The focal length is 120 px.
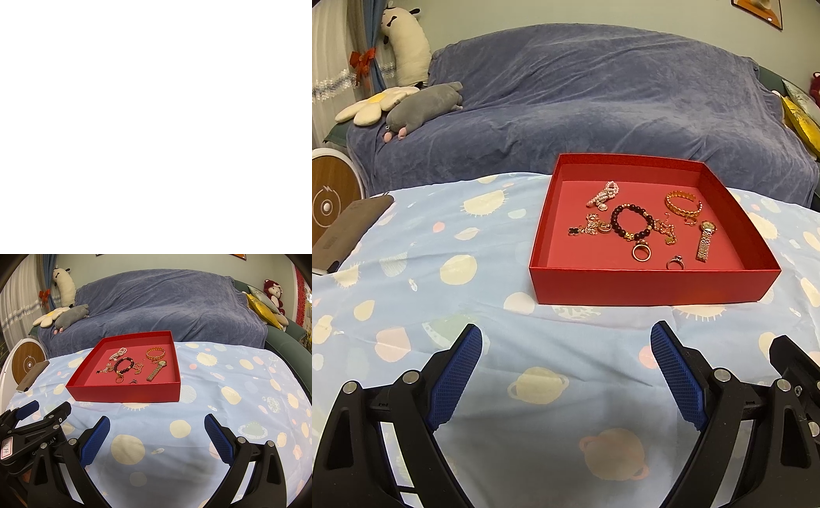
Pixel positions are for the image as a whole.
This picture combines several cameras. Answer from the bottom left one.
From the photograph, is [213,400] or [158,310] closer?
[213,400]

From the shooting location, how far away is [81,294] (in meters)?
1.052

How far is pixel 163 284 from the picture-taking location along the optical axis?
3.031 ft

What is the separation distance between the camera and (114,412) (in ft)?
0.690

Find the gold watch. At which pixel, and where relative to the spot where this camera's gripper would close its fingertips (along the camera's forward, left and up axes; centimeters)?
[157, 370], offset (15.9, -0.1, 6.1)

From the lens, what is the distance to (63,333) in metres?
0.814

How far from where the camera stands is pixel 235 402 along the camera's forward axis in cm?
20.2

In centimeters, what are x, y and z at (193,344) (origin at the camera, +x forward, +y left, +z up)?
(39.8, -13.1, 12.9)

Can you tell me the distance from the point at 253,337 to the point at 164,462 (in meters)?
1.082

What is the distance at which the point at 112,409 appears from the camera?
21.5 centimetres

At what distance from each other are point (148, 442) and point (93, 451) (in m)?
0.118

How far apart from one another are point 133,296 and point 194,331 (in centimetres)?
72.8

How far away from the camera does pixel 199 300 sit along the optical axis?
3.023ft

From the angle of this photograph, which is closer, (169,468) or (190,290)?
(169,468)

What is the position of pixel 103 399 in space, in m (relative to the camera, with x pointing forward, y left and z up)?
(0.224, 0.105, -0.037)

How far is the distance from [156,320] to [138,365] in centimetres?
57.1

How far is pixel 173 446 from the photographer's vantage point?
0.535ft
